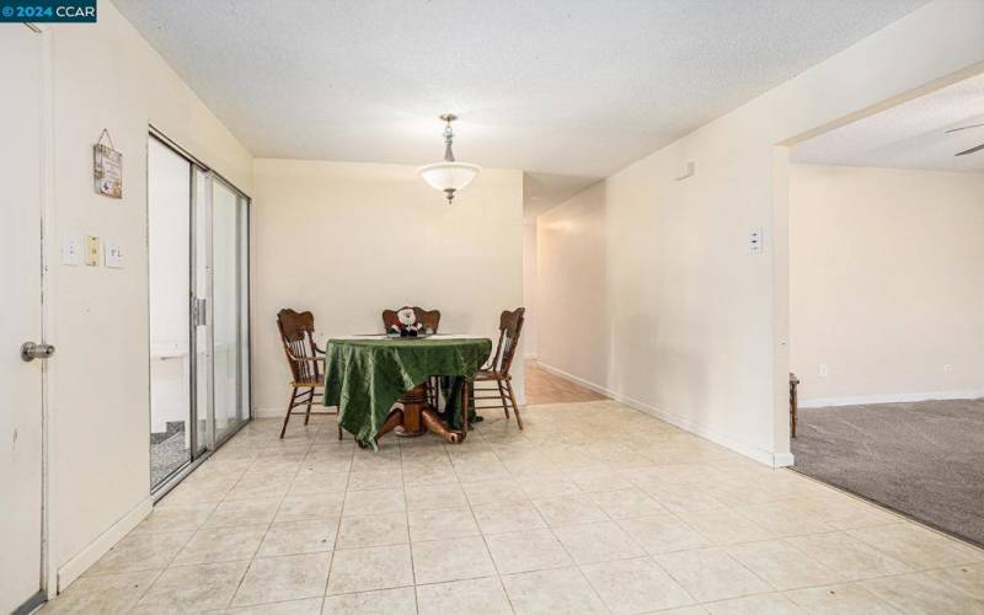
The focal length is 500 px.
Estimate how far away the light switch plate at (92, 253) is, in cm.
210.5
